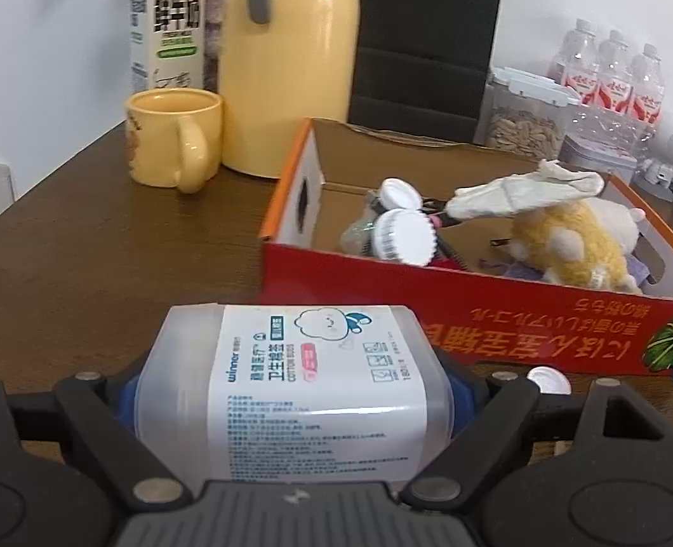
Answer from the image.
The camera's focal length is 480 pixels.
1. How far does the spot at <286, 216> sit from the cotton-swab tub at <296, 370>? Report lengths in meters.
About 0.193 m, straight-line.
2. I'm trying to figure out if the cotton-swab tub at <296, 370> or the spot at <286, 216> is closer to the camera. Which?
The nearer one is the cotton-swab tub at <296, 370>.
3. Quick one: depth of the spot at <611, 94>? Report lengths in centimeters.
About 57.5 cm.
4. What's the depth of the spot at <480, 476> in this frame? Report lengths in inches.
About 2.6 in.
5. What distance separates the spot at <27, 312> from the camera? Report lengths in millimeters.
Approximately 263 mm.
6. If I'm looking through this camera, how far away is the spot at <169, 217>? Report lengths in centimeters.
It's roughly 38.5 cm from the lens.
